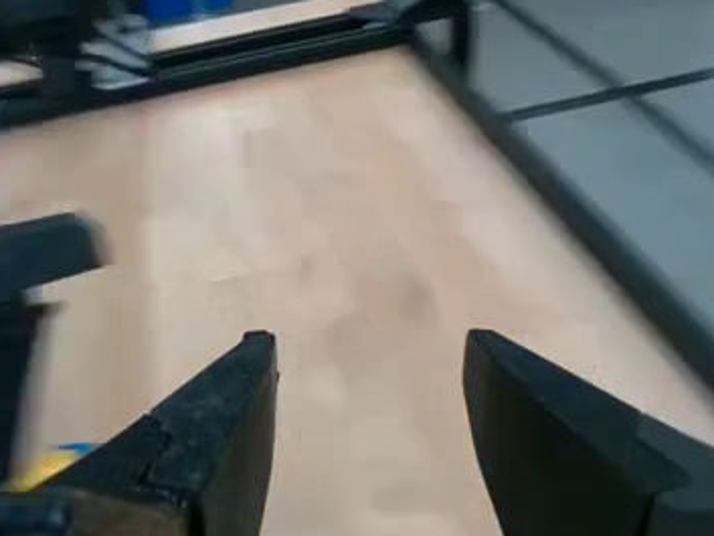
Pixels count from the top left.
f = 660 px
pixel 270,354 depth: 0.10 metres
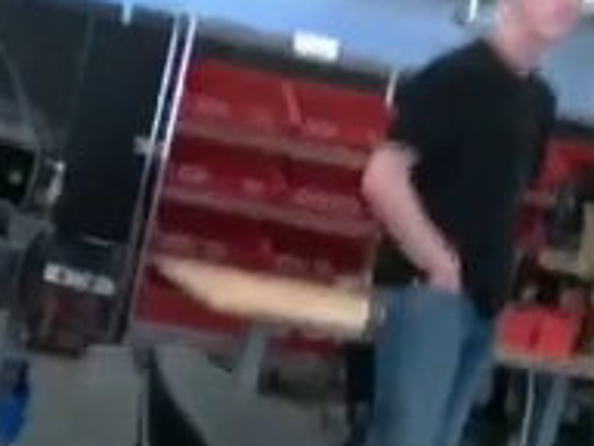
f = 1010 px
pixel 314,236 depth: 4.52 metres
